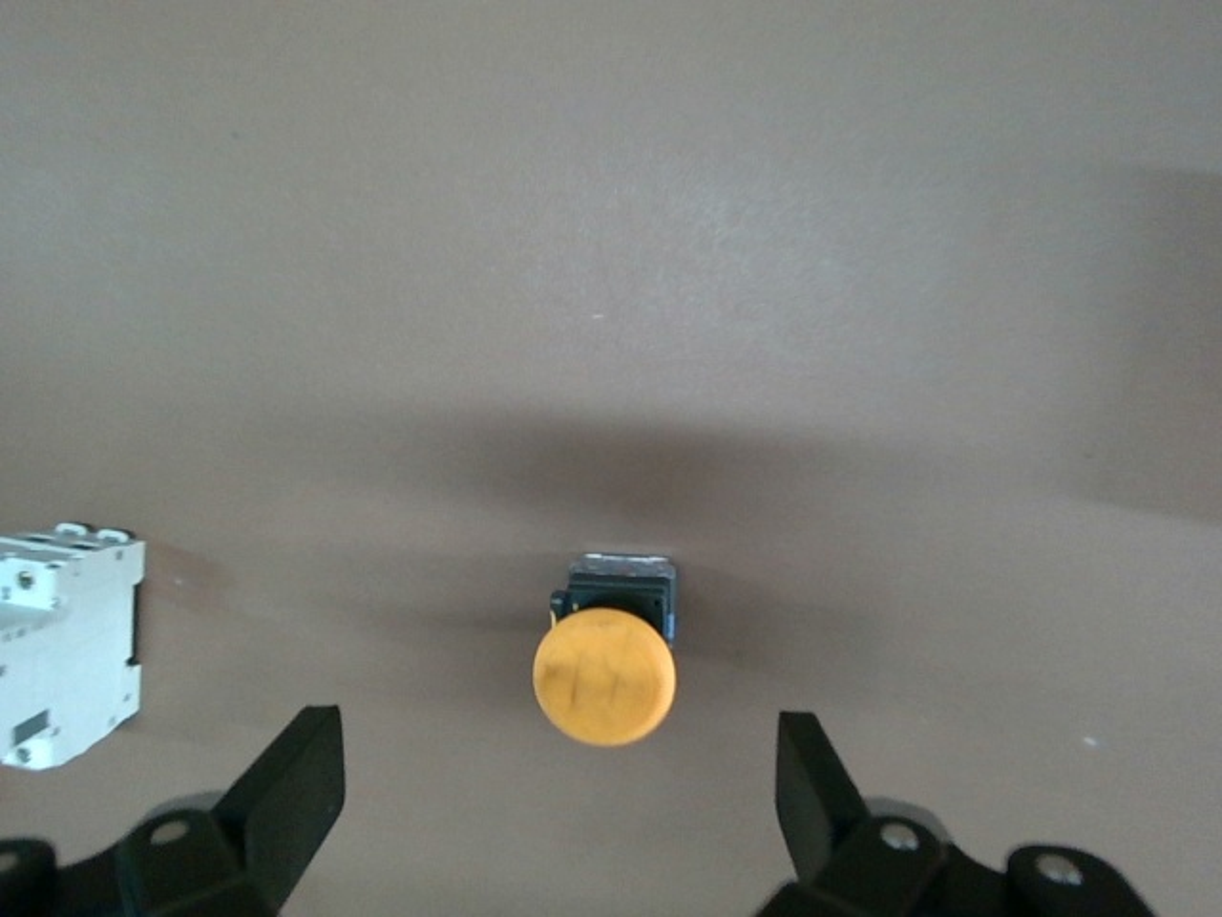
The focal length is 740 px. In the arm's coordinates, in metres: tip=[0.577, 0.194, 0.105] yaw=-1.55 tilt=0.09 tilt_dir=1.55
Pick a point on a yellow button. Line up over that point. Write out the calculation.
Yellow button: at (604, 677)
Where the gripper would land: (586, 668)
Error right in the image ≈ 0.005 m
Error up in the image ≈ -0.002 m
Image right, in the arm's axes = (cos(yaw), sin(yaw)) = (cos(-1.55), sin(-1.55)) = (0.021, -1.000)
Image up, in the arm's axes = (-sin(yaw), cos(yaw)) = (1.000, 0.021)
Move = error right × image right + error up × image up = 0.005 × (0.021, -1.000) + (-0.002) × (1.000, 0.021) = (-0.002, -0.005) m
Target = tip + move = (0.577, 0.194) + (-0.002, -0.005) = (0.575, 0.189) m
Distance to move = √((-0.002)² + (-0.005)²) = 0.005 m
Already lined up (within 0.02 m)? 0.005 < 0.02, so yes
